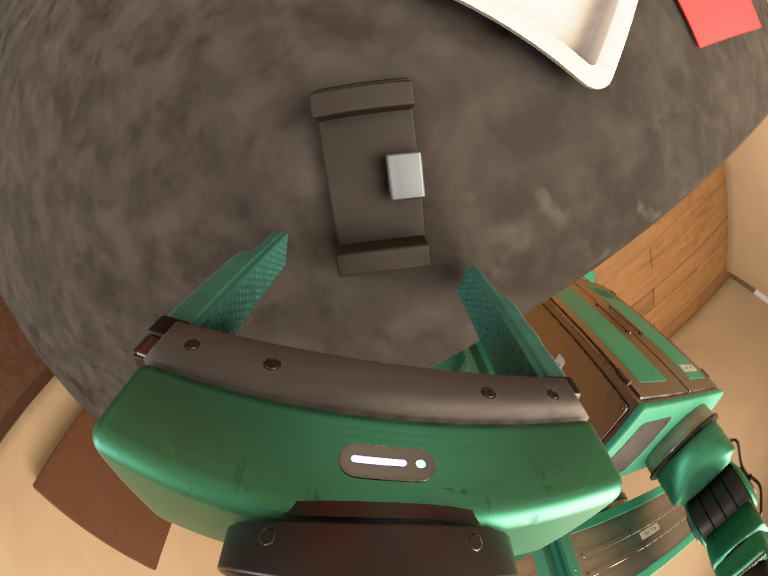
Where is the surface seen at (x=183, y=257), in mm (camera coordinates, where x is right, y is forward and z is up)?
(-172, 212, 26)

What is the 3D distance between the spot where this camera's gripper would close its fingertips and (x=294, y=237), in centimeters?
6.3

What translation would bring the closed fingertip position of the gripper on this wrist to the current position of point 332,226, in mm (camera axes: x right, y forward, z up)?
(-31, -2, 27)

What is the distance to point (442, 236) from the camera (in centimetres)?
21.0

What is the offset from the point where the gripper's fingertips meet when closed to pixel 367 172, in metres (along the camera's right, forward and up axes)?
(-0.005, -0.028, 0.057)

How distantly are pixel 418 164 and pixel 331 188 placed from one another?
5.9 centimetres

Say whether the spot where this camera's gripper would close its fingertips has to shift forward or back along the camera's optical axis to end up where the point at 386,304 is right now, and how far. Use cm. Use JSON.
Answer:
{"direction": "forward", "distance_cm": 2.7}

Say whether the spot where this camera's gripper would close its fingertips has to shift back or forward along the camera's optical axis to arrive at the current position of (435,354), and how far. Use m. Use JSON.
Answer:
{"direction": "forward", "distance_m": 0.051}

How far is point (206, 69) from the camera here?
0.480ft

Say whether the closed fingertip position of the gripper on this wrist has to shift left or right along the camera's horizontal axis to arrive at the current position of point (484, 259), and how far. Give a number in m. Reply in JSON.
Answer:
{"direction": "right", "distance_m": 0.083}

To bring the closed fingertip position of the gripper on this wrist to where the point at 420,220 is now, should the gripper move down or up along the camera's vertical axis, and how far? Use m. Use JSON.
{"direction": "up", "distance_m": 0.029}

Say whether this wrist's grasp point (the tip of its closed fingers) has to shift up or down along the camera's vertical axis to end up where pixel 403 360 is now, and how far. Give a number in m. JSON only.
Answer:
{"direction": "down", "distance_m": 0.082}

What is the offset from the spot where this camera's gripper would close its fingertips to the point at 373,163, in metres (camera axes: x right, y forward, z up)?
(-0.001, -0.030, 0.062)

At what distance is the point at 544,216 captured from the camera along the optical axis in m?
0.202

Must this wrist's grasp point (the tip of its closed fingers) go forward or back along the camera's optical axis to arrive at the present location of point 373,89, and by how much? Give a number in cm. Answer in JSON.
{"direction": "back", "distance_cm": 7.0}

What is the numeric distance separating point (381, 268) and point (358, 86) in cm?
11.1

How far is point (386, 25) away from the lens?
142mm

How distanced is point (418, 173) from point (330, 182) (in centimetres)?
5.7

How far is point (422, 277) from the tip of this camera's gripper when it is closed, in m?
0.040

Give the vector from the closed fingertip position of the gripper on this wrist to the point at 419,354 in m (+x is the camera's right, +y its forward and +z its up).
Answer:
(0.037, 0.050, -0.076)
